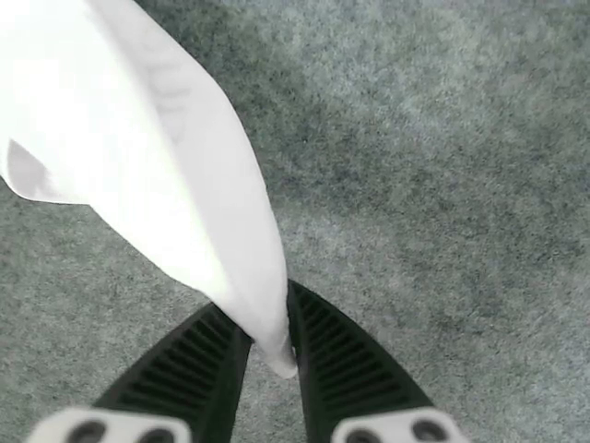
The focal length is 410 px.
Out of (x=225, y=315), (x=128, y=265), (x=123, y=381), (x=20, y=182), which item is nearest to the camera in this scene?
(x=123, y=381)

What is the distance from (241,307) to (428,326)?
0.411 ft

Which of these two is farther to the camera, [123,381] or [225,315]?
[225,315]

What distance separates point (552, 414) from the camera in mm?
229

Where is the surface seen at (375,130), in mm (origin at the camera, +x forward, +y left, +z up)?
(175, -30, 38)

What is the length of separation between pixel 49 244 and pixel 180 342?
0.119m

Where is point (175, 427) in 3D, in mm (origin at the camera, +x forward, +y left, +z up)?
(73, 22, -36)

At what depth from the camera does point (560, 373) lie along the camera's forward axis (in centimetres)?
22.0

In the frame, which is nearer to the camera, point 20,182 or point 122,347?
point 20,182

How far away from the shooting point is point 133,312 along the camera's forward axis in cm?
19.6

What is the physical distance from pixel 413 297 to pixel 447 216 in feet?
0.140

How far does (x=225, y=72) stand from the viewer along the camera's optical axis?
16.4 cm

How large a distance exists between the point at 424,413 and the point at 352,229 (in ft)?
0.378

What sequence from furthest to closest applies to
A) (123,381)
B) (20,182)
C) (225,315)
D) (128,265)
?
(128,265), (20,182), (225,315), (123,381)

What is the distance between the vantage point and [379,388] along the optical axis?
0.086m

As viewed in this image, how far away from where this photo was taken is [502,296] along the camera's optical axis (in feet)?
0.660

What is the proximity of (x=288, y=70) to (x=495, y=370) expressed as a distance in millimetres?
180

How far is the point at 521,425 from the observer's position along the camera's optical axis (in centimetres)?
23.0

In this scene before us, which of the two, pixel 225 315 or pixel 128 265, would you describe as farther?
pixel 128 265

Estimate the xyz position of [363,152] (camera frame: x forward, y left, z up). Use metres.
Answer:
(0.177, -0.025, 0.030)

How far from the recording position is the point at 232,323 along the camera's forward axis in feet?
0.371

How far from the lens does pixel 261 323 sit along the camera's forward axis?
0.114 metres

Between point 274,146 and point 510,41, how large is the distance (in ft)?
0.339
